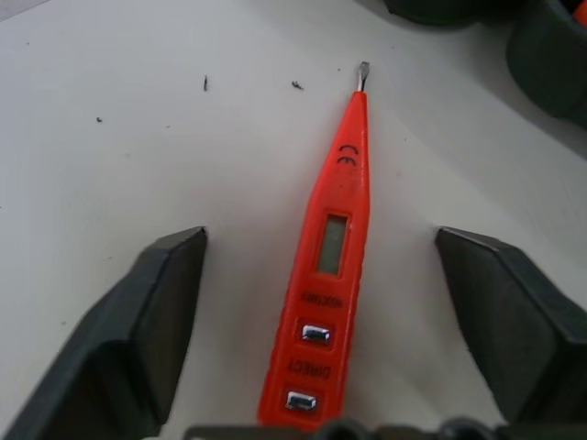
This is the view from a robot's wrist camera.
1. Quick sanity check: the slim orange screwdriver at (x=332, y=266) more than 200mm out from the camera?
No
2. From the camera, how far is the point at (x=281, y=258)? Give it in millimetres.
98mm
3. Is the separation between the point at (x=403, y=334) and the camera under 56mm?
No
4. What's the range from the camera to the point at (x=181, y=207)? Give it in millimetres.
102mm
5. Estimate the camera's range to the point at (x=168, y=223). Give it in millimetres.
100mm
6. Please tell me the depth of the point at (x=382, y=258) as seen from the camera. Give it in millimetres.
97mm
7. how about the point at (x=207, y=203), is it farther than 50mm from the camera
Yes
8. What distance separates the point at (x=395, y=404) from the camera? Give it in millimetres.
85mm
